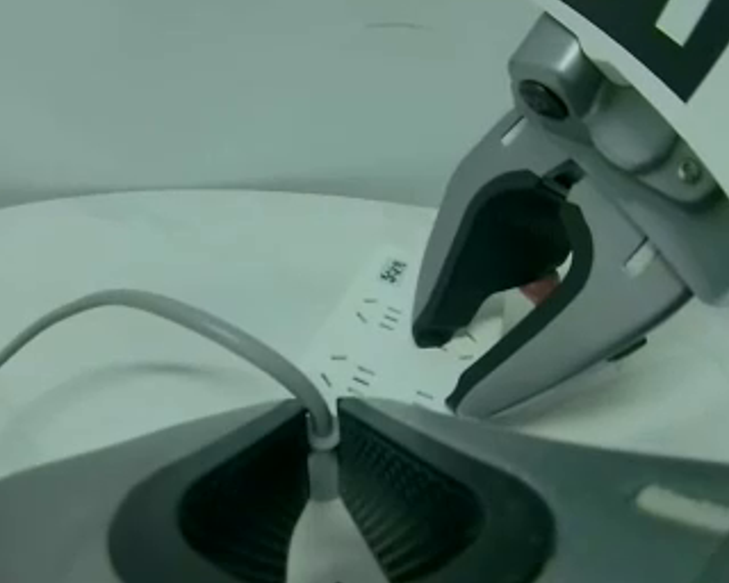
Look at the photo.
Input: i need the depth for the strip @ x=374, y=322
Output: The strip @ x=374, y=322 sits about 0.19 m away.
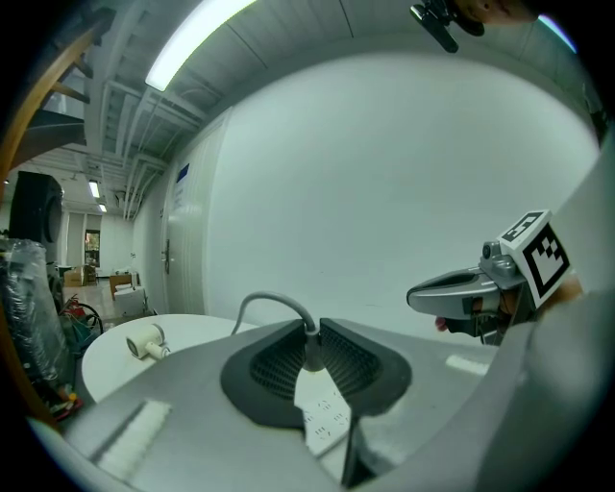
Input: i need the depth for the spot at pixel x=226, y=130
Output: The spot at pixel x=226, y=130 sits about 0.72 m away.
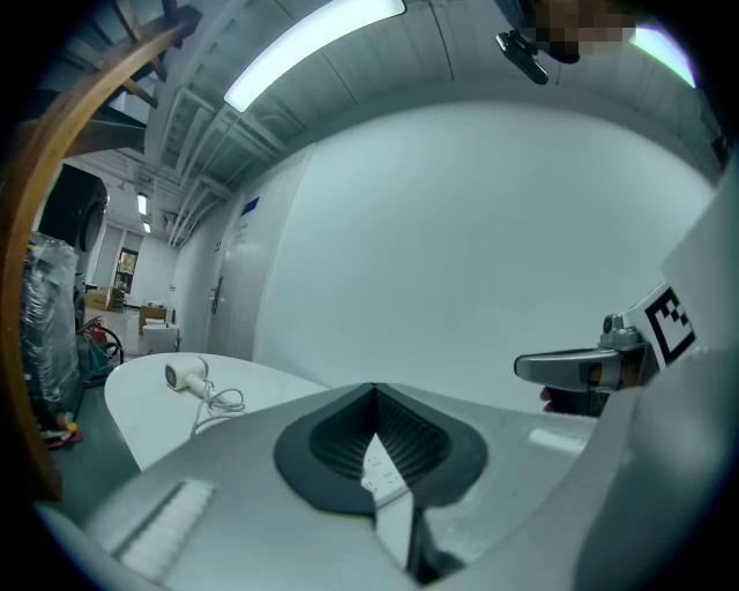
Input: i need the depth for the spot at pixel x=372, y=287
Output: The spot at pixel x=372, y=287 sits about 0.56 m away.
